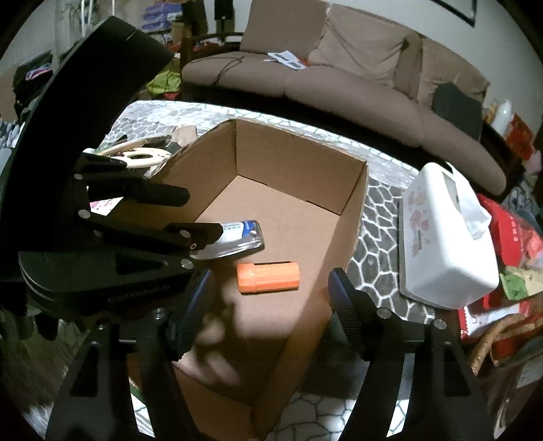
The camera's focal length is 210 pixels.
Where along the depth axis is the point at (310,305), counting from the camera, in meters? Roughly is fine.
~0.17 m
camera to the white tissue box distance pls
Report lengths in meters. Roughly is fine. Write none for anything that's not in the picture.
~0.15 m
